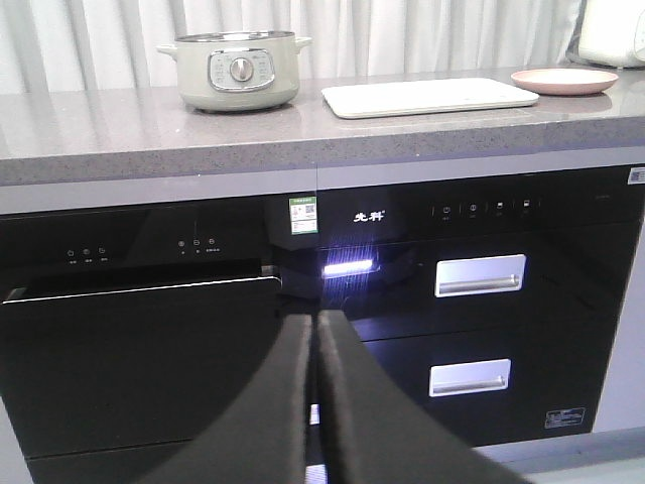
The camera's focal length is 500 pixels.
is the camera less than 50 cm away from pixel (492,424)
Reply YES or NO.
NO

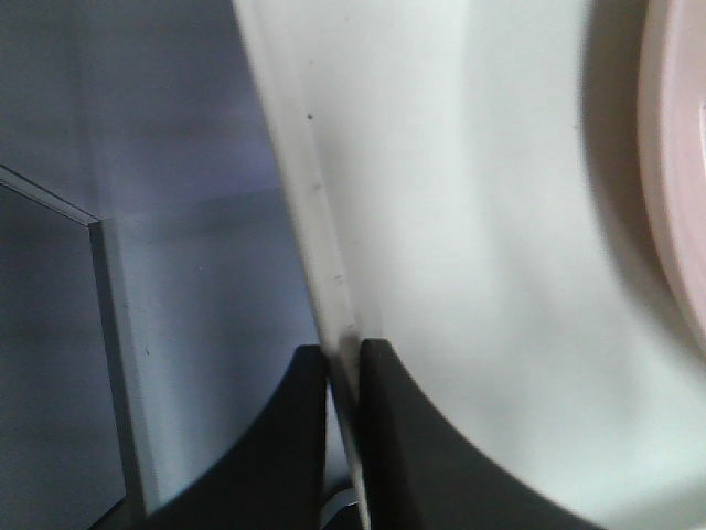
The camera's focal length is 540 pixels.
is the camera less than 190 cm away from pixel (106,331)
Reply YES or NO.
YES

